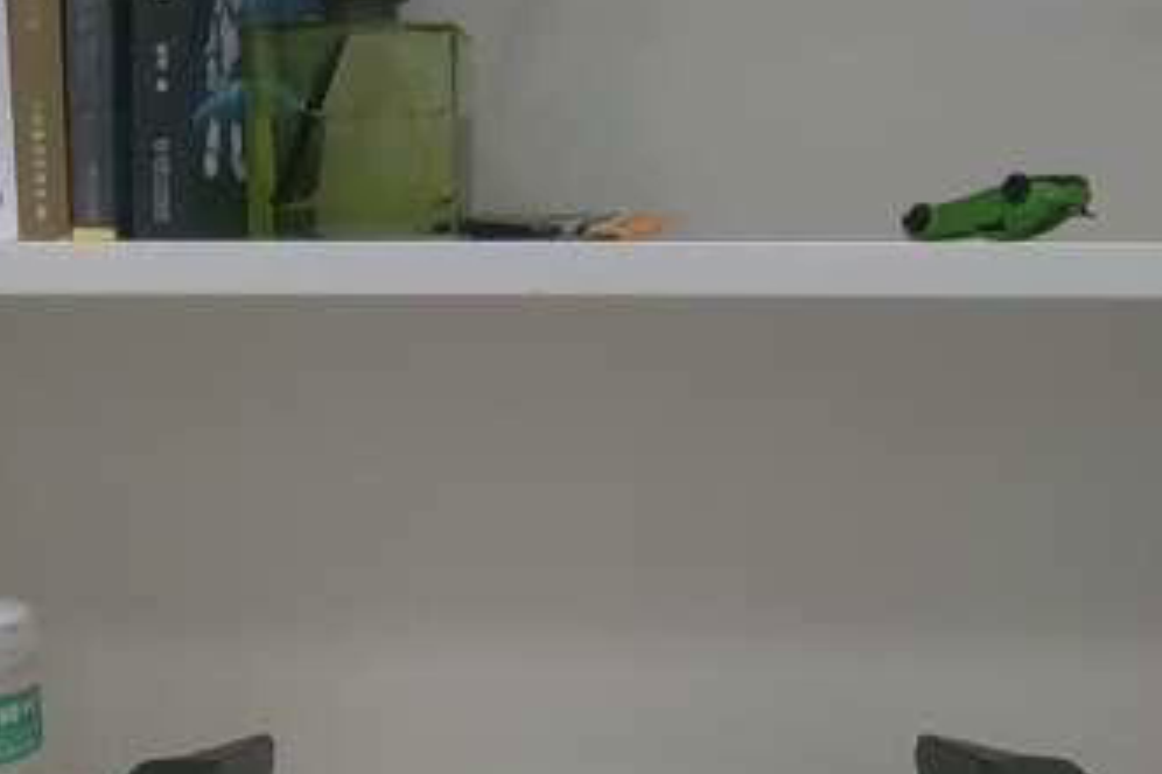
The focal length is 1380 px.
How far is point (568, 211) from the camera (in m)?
0.70
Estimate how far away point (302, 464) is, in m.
0.73
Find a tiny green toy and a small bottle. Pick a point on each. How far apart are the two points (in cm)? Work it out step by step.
Tiny green toy: at (1023, 208), depth ≈ 58.1 cm
Small bottle: at (362, 127), depth ≈ 57.7 cm
Difference in the image plane ≈ 28.1 cm
Depth difference = 58.1 - 57.7 = 0.4 cm
Total distance = √(difference in the image plane² + depth difference²) = √(28.1² + 0.4²) = 28.1 cm
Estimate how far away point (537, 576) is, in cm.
73.2
